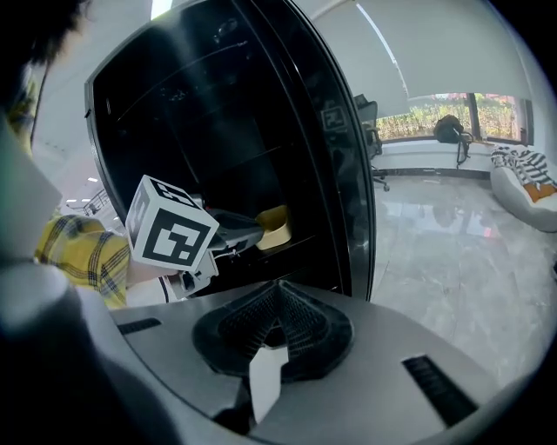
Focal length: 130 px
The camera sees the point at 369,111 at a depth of forty-three inches.
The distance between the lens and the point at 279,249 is thirteen inches.
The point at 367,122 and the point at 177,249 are seventy-seven inches apart.
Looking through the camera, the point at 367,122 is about forty-six inches away.
